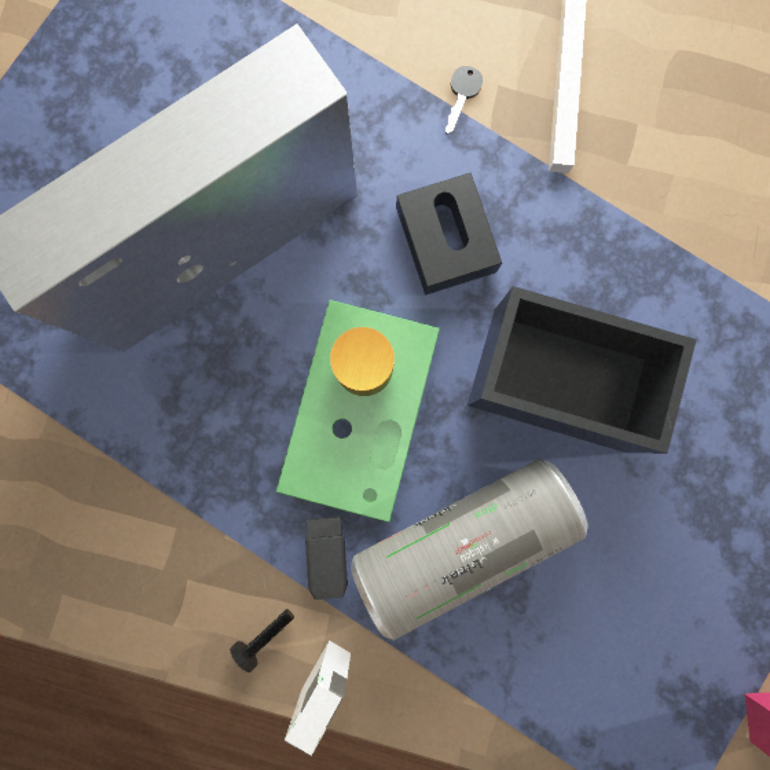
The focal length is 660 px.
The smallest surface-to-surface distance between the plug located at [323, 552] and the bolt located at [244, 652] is 1.6 cm.
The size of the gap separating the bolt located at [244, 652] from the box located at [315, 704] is 2.6 cm.
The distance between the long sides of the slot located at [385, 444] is 1.6 cm.
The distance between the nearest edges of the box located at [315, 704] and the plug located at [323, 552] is 2.8 cm.
